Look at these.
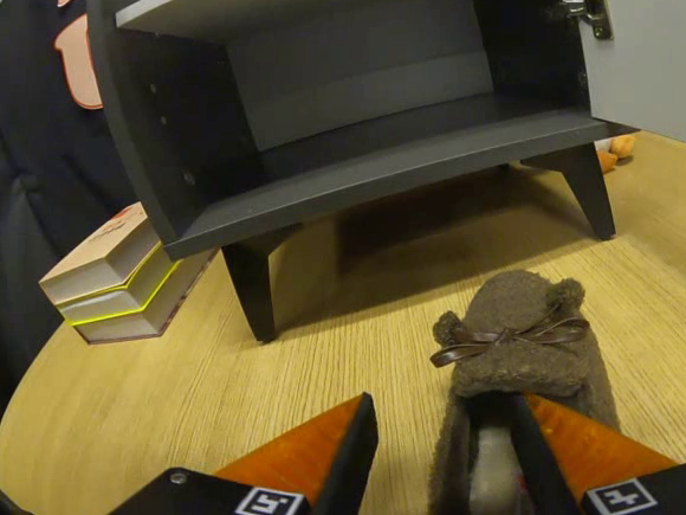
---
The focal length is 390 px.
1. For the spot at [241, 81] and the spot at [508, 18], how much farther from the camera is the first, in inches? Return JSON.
{"answer_in": 4.2}
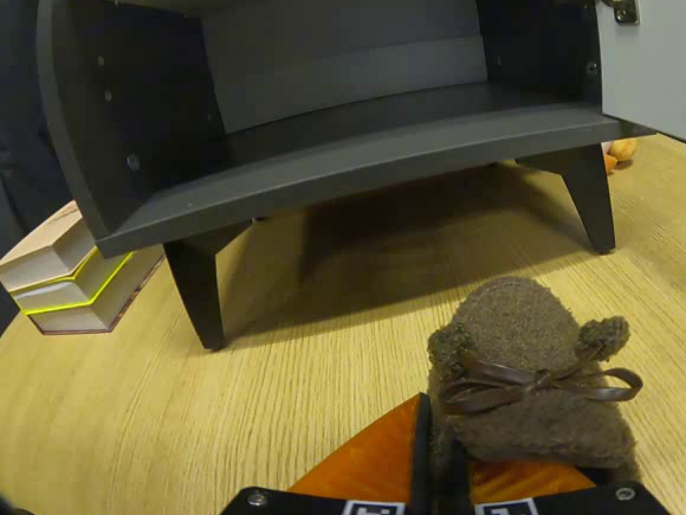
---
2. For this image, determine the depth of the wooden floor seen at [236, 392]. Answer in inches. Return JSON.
{"answer_in": 8.9}
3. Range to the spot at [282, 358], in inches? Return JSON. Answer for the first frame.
{"answer_in": 11.2}
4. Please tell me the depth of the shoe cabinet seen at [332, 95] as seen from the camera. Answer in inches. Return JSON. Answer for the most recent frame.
{"answer_in": 15.1}
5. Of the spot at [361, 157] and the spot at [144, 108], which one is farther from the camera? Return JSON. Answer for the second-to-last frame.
{"answer": "spot at [361, 157]"}
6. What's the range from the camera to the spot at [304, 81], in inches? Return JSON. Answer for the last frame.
{"answer_in": 14.7}
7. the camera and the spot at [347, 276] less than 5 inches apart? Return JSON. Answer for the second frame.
{"answer": false}
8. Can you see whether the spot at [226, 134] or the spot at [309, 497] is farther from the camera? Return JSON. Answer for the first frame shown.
{"answer": "spot at [226, 134]"}
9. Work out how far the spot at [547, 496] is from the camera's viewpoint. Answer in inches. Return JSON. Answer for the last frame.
{"answer_in": 2.4}
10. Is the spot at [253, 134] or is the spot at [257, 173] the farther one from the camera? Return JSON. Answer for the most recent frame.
{"answer": "spot at [253, 134]"}
